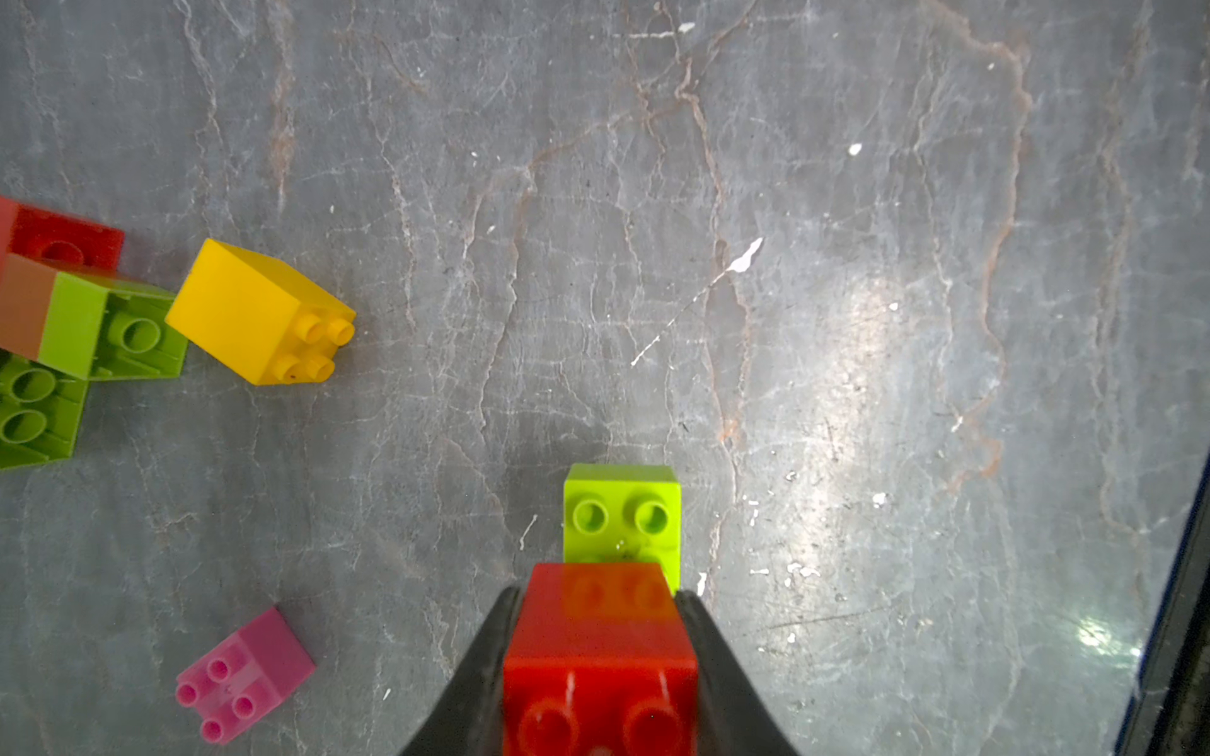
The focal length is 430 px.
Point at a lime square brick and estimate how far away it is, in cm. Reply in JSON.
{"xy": [619, 499], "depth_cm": 11.4}
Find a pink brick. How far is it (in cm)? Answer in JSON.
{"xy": [241, 681], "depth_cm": 16.5}
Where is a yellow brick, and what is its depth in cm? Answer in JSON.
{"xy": [249, 308], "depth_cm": 14.5}
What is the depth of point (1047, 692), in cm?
16.9
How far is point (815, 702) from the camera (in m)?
0.174
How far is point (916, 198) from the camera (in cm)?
16.2
